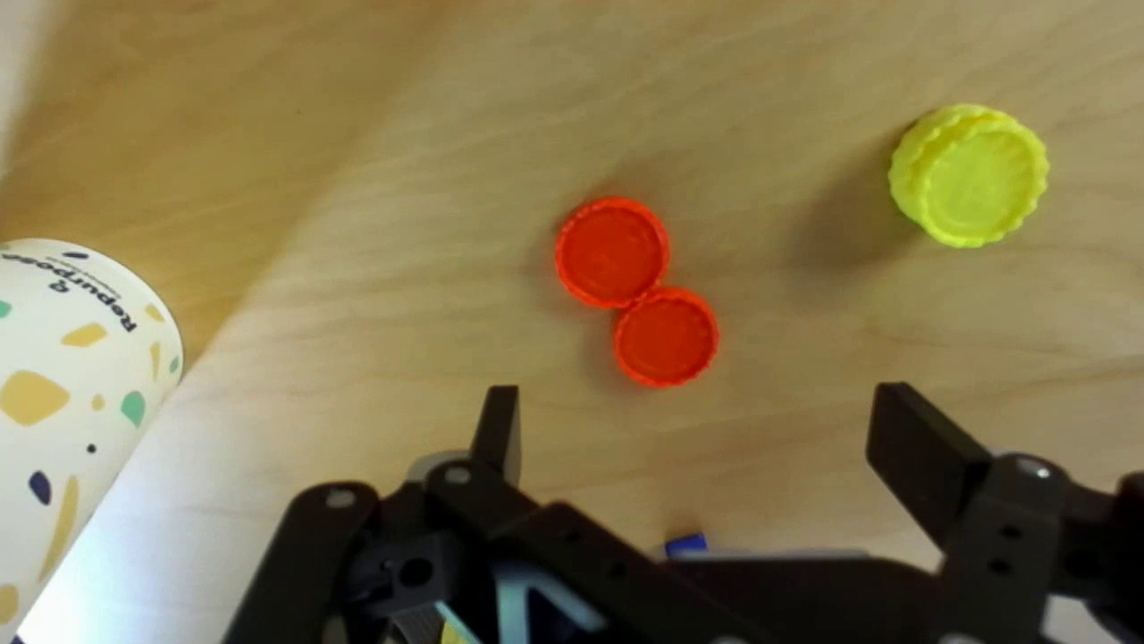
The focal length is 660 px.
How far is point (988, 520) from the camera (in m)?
0.094
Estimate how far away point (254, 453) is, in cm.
21.7
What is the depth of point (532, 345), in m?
0.202
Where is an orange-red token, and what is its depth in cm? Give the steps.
Pixel: (665, 343)
Edges: (623, 368), (710, 310)
Apparent span = sqrt((710 - 623)^2 + (368 - 310)^2) = 105 px
Physical span ≈ 3.1 cm
Depth = focal length * physical span / apparent span = 660 * 3.1 / 105 = 19.5 cm
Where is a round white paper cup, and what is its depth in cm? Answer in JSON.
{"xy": [89, 334], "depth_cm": 16.1}
